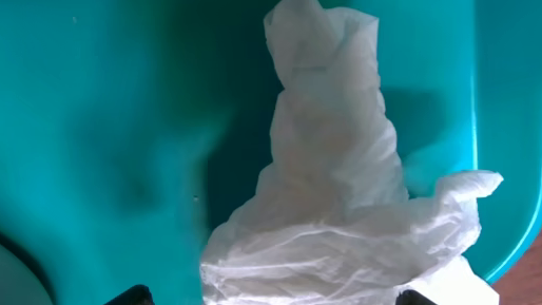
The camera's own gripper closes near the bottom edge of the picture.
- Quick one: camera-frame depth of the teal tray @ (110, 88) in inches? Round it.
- 4 in
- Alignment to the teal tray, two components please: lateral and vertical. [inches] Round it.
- 2 in left, 2 in up
